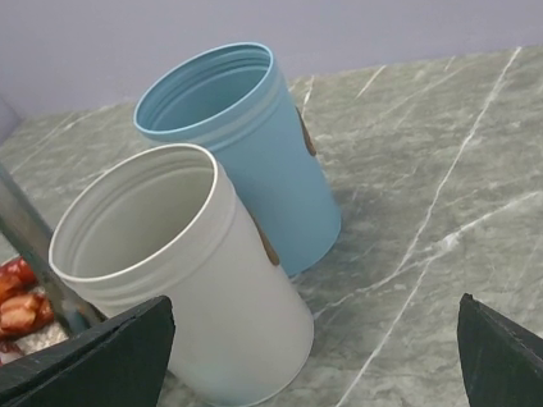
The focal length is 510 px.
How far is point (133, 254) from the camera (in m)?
0.332
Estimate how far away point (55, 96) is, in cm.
80.1
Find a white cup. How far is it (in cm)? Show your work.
Pixel: (162, 225)
Endpoints: (94, 181), (305, 358)
Span in pixels = √((305 - 94)² + (358 - 181)²) = 275 px
True span ≈ 18.1 cm
Depth = focal length × true span / span in pixels = 510 × 18.1 / 275 = 33.6 cm
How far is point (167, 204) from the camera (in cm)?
33.3
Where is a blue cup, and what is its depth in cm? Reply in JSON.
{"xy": [270, 173], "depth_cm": 35.5}
